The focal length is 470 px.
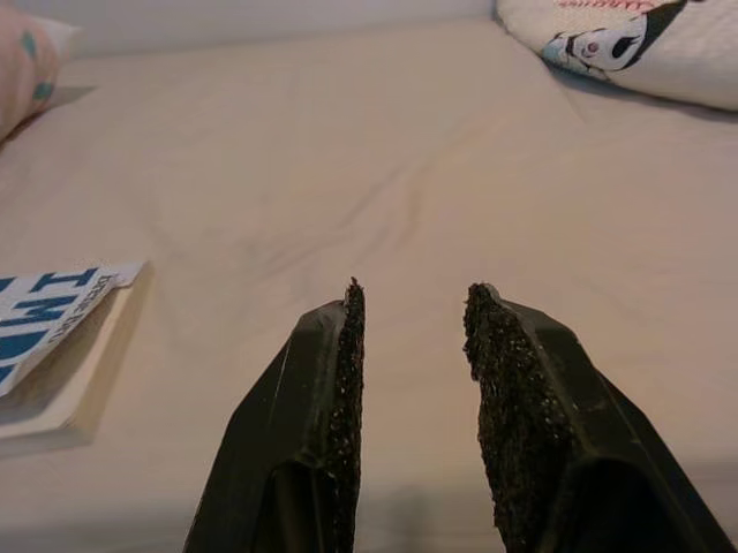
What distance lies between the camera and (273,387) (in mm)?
70

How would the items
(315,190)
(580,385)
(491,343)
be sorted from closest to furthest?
(580,385), (491,343), (315,190)

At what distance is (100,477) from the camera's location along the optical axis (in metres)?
0.227

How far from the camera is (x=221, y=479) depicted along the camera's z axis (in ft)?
0.198

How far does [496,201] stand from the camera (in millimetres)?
374

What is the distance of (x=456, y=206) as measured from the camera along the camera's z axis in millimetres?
374

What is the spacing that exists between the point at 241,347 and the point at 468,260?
0.518 feet

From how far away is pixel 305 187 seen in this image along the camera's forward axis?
42.3 cm

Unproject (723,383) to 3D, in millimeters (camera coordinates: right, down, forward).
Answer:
(176, 55, 230)

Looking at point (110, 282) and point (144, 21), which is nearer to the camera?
point (110, 282)

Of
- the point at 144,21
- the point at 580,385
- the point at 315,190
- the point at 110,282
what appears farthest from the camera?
the point at 144,21

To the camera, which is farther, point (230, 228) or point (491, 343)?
point (230, 228)

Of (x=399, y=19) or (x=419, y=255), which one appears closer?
(x=419, y=255)

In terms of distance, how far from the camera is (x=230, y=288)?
0.319 m

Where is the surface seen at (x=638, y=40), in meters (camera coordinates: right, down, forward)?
(0.268, -0.227, 0.460)

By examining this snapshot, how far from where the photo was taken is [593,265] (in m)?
0.302

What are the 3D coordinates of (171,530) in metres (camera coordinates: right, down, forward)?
(-0.089, 0.119, 0.217)

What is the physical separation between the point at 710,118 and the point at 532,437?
502 millimetres

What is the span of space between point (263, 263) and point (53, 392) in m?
0.146

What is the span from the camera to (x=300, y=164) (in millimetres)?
460

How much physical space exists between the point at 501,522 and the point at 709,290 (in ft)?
0.874

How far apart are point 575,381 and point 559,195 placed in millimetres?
336

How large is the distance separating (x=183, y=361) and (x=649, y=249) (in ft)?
0.986
